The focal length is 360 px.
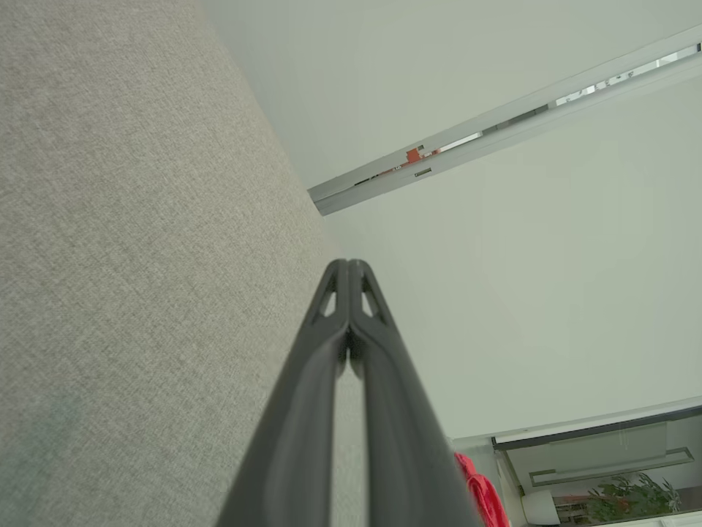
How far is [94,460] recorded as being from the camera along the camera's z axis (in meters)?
0.139

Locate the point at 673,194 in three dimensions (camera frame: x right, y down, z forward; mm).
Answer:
(650, -139, 709)

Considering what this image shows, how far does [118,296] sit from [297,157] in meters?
0.617

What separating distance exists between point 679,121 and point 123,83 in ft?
2.851

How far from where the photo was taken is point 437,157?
71.1 cm

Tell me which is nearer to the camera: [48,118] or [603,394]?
[48,118]

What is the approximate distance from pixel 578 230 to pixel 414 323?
0.438 meters

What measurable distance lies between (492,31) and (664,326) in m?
0.834

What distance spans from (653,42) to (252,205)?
0.727m

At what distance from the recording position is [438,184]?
0.740 meters

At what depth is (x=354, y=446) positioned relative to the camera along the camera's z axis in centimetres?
32.5

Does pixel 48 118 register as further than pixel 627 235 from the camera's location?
No

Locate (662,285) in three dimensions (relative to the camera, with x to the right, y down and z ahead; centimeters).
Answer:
(72.4, 5.0, 82.8)

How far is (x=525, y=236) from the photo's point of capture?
79.0 centimetres

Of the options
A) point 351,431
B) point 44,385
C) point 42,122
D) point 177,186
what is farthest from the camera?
point 351,431

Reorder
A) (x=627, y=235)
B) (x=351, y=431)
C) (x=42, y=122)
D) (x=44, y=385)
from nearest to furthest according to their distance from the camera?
(x=44, y=385) < (x=42, y=122) < (x=351, y=431) < (x=627, y=235)

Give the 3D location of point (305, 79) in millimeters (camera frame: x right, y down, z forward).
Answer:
(-84, -344, 646)

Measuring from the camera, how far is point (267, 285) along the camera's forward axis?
274 mm

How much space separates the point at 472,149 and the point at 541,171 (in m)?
0.146

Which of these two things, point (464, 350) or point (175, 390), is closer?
point (175, 390)

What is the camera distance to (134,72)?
0.214 meters

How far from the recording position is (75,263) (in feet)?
0.494

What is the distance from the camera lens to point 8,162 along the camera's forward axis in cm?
13.5
